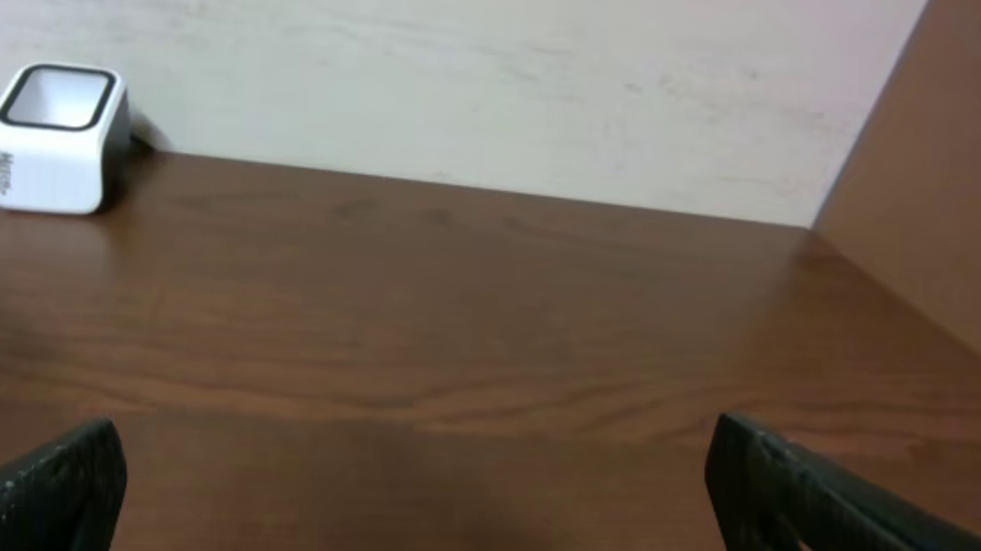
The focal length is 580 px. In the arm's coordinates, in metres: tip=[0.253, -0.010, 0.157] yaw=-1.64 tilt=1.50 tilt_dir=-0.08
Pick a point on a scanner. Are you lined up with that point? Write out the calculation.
Scanner: pixel (54, 138)
Going straight down, the gripper lands: below the picture
Error right in the picture ≈ -0.258 m
Error up in the picture ≈ 0.350 m
Picture right, in the arm's axes = (cos(yaw), sin(yaw)) = (cos(-1.64), sin(-1.64)) = (-0.069, -0.998)
Picture up, in the arm's axes = (-sin(yaw), cos(yaw)) = (0.998, -0.069)
Move = error right × picture right + error up × picture up = -0.258 × (-0.069, -0.998) + 0.350 × (0.998, -0.069) = (0.367, 0.233) m
New position = tip + move = (0.253, -0.010) + (0.367, 0.233) = (0.620, 0.223) m
Distance to move = √(0.367² + 0.233²) = 0.435 m
Lined up (within 0.02 m)? 0.435 ≥ 0.02, so no
